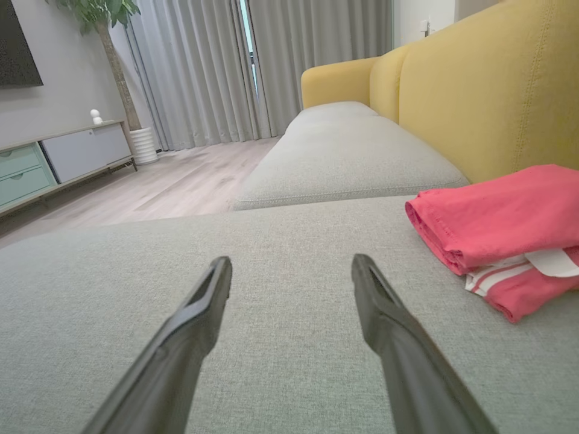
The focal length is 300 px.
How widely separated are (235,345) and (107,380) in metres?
0.10

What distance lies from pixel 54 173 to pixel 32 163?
16.2 cm

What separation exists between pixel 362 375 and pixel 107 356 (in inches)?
8.06

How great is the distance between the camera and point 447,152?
818 millimetres

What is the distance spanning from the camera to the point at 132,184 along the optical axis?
252.3cm

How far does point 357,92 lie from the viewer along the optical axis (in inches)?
104.13

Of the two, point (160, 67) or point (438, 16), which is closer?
point (438, 16)

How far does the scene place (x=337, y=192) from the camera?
2.124ft

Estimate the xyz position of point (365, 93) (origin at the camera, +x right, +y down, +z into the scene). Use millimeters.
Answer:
(646, -1052, 2630)

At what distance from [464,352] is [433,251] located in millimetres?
118

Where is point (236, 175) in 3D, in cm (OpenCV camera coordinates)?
(-39.9, -30.8, 226.9)

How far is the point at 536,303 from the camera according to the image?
0.680ft

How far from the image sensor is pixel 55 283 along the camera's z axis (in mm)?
353

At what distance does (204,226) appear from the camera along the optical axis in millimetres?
449

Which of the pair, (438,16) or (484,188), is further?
(438,16)

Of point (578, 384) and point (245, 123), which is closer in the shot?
point (578, 384)

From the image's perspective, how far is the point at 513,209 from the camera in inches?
10.38

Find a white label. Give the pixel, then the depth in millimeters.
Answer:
[555, 263], 218 millimeters
